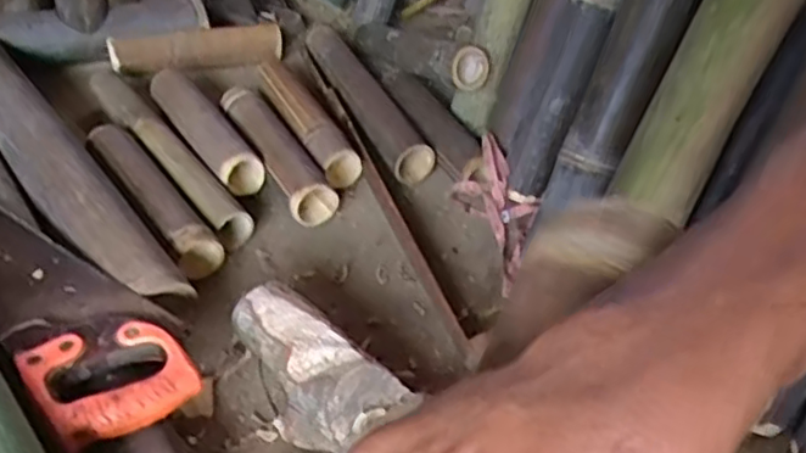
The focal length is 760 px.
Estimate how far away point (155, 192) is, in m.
0.844
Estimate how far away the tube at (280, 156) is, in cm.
95.8
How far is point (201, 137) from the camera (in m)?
0.942
